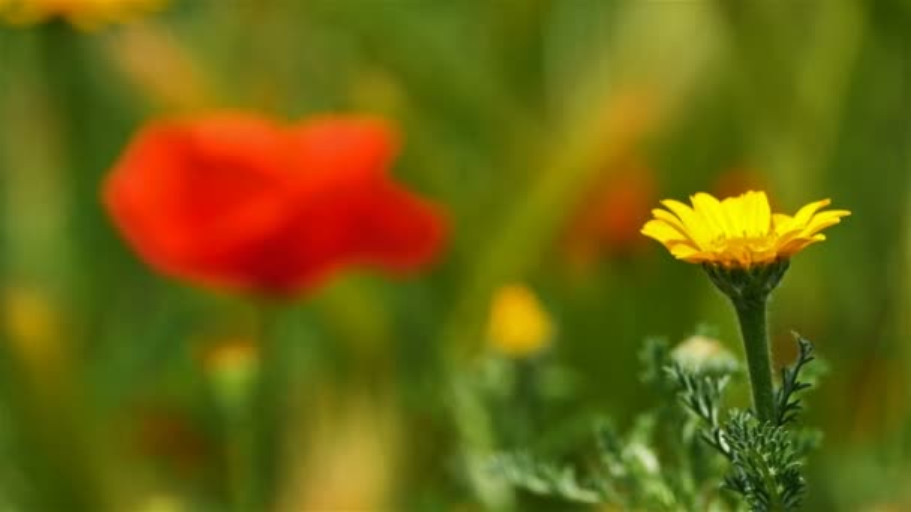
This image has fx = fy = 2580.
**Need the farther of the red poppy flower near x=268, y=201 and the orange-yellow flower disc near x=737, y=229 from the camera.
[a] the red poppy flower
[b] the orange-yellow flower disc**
[a] the red poppy flower

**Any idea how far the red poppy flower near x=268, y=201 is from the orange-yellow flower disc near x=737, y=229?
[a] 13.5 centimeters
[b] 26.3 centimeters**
[b] 26.3 centimeters

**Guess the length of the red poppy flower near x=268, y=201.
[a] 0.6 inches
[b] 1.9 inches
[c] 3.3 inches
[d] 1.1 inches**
[c] 3.3 inches

